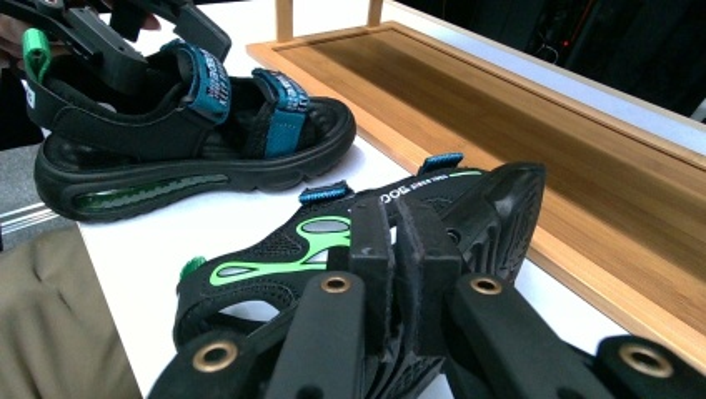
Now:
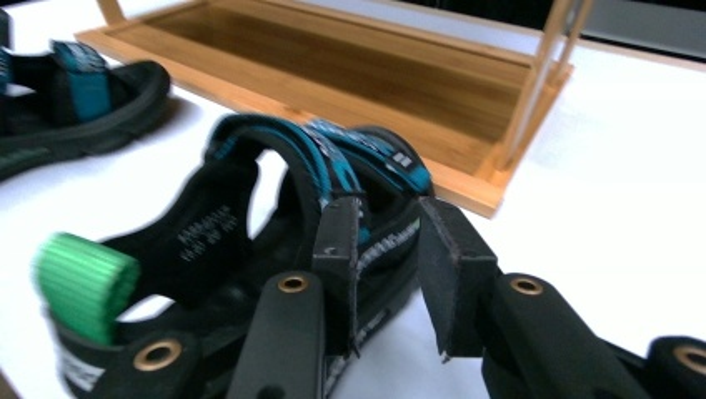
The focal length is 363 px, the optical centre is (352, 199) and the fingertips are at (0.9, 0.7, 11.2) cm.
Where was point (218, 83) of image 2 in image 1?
[391, 135]
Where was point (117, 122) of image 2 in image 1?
[297, 162]
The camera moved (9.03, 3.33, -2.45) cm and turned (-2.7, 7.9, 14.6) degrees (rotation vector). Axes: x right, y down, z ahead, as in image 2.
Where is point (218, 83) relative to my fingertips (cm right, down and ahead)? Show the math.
Same point in image 1: (391, 135)
Lens distortion: small
With the camera's turn undone = (391, 135) rotated by (2.7, -7.9, -14.6) degrees = (322, 116)
Disparity in x = 322 - 218 = 104 px
Pixels from centre = 322 - 352 = -30 px
Depth = (focal length * move right - pixels from centre * move ahead) / disparity = (363 * 9.03 - (-30) * (-2.45)) / 104 = (3277.89 - 73.5) / 104 = 3204.39 / 104 = 30.8 cm
Right of the camera = (x - centre x) * depth / focal length = (218 - 352) * 30.8 / 363 = -11.4 cm
Down from the camera = (y - centre y) * depth / focal length = (83 - 199) * 30.8 / 363 = -9.8 cm
Offset = (right, down, depth) - fingertips = (-11.4, -9.8, 30.8) - (0.9, 0.7, 11.2) = (-12.3, -10.5, 19.6) cm
Is that point where the fingertips would close? no
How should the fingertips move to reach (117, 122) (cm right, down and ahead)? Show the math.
Same point in image 1: (297, 162)
Lens distortion: small
With the camera's turn undone = (297, 162) rotated by (2.7, -7.9, -14.6) degrees = (234, 165)
Disparity in x = 234 - 117 = 117 px
Pixels from centre = 234 - 352 = -118 px
Depth = (focal length * move right - pixels from centre * move ahead) / disparity = (363 * 9.03 - (-118) * (-2.45)) / 117 = (3277.89 - 289.1) / 117 = 2988.79 / 117 = 25.5 cm
Right of the camera = (x - centre x) * depth / focal length = (117 - 352) * 25.5 / 363 = -16.5 cm
Down from the camera = (y - centre y) * depth / focal length = (122 - 199) * 25.5 / 363 = -5.4 cm
Offset = (right, down, depth) - fingertips = (-16.5, -5.4, 25.5) - (0.9, 0.7, 11.2) = (-17.4, -6.1, 14.3) cm
Is that point where the fingertips would close? no
